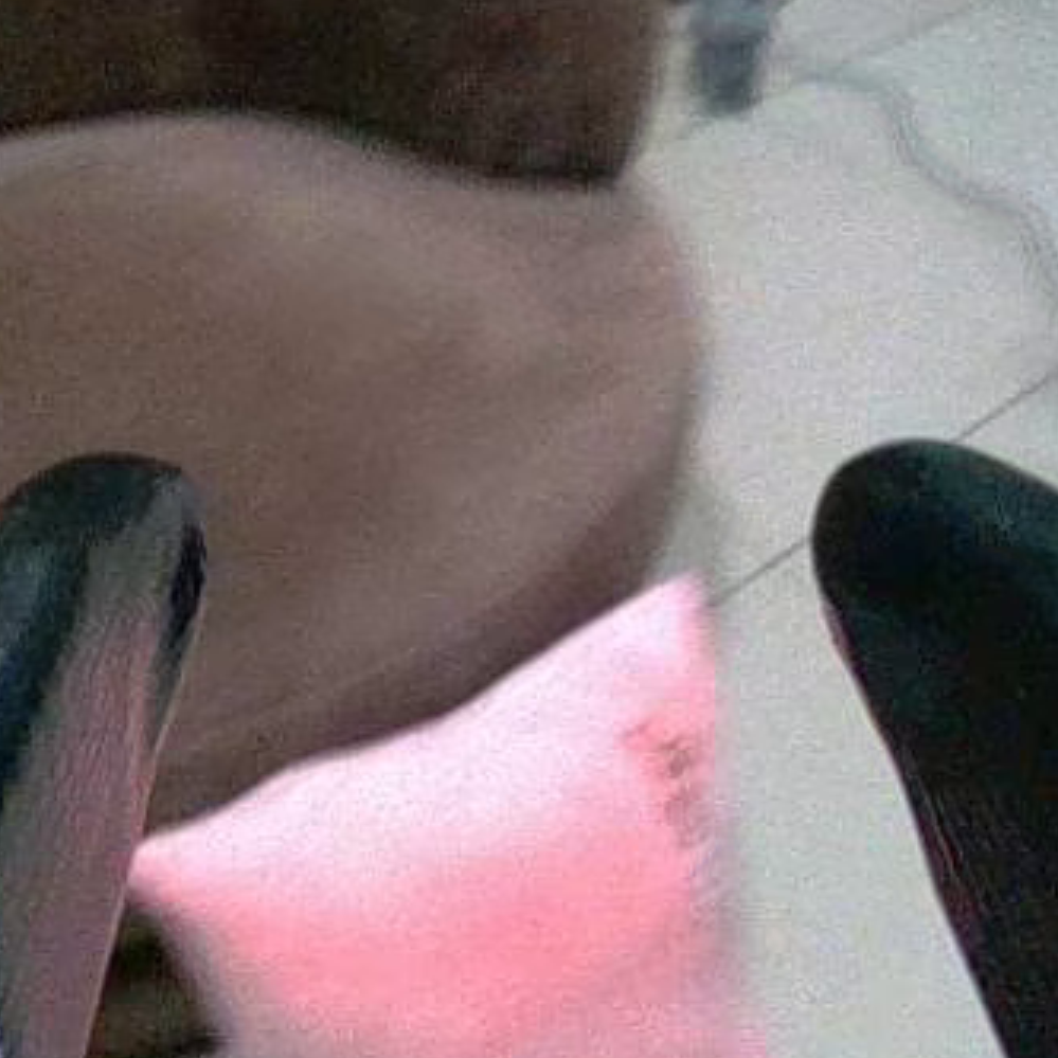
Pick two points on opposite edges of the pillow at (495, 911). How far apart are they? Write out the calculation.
Real size ≈ 24.7 cm
Edge pixels: (184, 969), (718, 870)
Apparent size = √((718 - 184)² + (969 - 870)²) = 543 px
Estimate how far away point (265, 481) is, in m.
0.605
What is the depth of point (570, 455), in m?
0.658
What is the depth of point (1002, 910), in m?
0.079
